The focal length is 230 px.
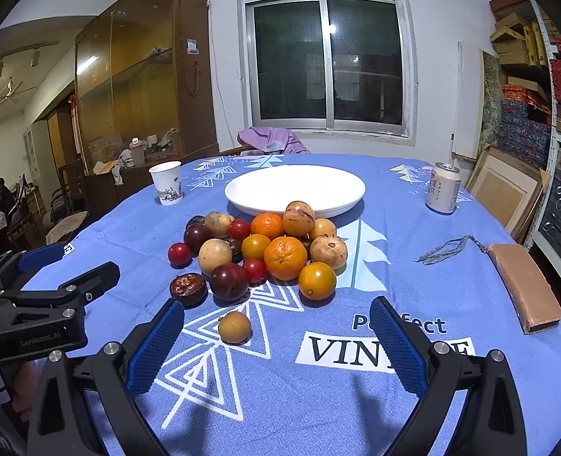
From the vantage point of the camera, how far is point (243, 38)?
4.005ft

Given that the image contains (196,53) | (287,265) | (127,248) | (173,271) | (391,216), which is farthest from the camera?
(196,53)

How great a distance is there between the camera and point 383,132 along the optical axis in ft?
4.627

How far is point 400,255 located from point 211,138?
61.19 inches

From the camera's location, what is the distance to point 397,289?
227 mm

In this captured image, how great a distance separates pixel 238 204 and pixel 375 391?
0.992 ft

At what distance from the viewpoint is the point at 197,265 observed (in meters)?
0.285

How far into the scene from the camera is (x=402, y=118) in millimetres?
1327

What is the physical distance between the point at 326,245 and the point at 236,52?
5.273 ft

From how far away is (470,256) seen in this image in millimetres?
256

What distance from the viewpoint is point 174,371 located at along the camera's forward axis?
153 mm

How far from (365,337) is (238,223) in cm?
21.2

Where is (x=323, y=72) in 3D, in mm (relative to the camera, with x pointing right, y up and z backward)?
(297, 1080, -1326)

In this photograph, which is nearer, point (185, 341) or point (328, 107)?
point (185, 341)

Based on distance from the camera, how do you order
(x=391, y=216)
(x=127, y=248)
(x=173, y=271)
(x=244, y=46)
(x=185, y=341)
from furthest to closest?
1. (x=244, y=46)
2. (x=391, y=216)
3. (x=127, y=248)
4. (x=173, y=271)
5. (x=185, y=341)

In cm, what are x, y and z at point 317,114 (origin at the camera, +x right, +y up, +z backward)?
(26.5, 81.0, -150.1)

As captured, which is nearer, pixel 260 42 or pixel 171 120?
pixel 171 120

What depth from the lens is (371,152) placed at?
4.628 ft

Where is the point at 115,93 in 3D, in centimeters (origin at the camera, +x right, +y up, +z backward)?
(-120.5, 100.0, -115.8)

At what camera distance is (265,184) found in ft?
1.626

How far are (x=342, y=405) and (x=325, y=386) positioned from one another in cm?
2.1

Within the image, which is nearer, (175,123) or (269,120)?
(175,123)

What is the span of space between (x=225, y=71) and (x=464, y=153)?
1.746 meters
